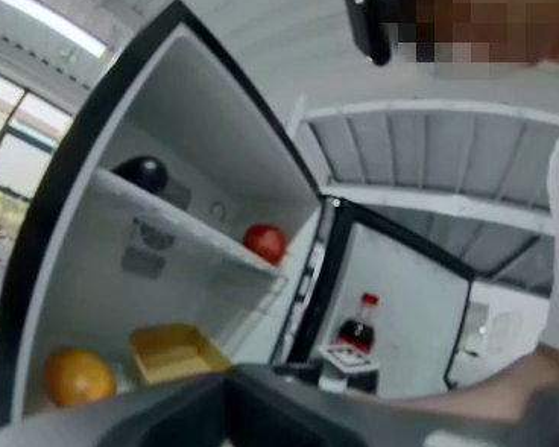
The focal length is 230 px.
1. Along the viewing direction, how far away is the surface at (193, 344)?
(a) 13 inches
(b) 27 inches
(c) 38 inches
(d) 19 inches
a
2. Of the surface at (397, 317) and the surface at (31, 233), which lies nearer to the camera?
(a) the surface at (31, 233)
(b) the surface at (397, 317)
a
3. Tell me the distance between the camera and the surface at (61, 111).
(a) 163 inches
(b) 92 inches
(c) 29 inches
(d) 52 inches
b
4. Give me the depth of the surface at (63, 329).
(a) 5 inches
(b) 9 inches
b
5. From this vantage point, how far off is the surface at (227, 155)?
(a) 14 inches
(b) 23 inches
a
